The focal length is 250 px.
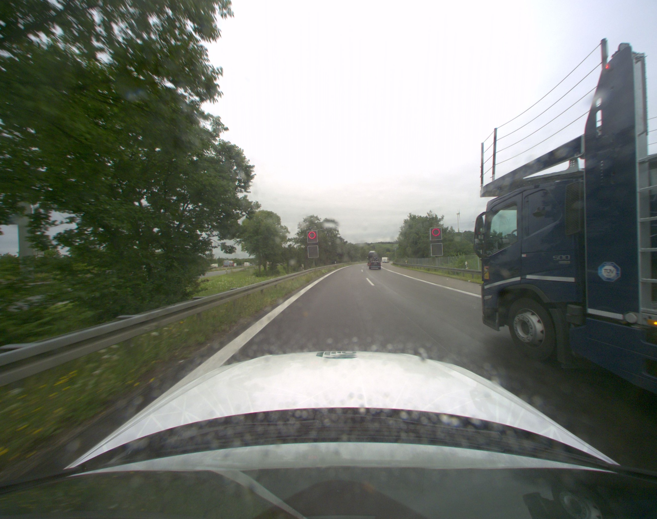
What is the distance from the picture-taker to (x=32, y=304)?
145 inches

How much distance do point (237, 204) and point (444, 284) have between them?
12.5 m

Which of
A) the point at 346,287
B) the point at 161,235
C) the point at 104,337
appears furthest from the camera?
the point at 346,287

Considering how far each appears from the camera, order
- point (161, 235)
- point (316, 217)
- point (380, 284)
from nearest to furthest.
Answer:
point (161, 235)
point (380, 284)
point (316, 217)

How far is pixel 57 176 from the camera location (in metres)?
5.17

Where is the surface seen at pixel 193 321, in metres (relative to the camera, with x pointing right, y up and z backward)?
(-3.41, -1.53, -6.01)

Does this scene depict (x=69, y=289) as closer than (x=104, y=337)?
No

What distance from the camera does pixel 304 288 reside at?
13583mm

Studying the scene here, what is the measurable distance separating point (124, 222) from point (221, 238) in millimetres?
4828

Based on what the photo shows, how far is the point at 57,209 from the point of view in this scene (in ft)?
22.7

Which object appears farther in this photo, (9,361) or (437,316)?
(437,316)

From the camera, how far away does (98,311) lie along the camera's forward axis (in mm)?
3946

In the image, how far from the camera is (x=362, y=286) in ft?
46.4

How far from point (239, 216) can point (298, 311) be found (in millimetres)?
5660

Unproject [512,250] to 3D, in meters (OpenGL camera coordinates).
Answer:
(2.98, 0.13, -4.09)

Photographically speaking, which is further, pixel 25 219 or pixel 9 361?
pixel 25 219

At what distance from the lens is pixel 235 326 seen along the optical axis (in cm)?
575

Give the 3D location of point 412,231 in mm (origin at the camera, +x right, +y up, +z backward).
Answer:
(16705, 5482, -51497)

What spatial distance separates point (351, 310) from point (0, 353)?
20.9 ft

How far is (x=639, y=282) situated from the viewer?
7.75ft

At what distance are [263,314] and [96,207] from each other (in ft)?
16.4

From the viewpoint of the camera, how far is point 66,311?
12.4 ft

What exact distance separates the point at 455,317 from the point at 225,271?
37.6 meters
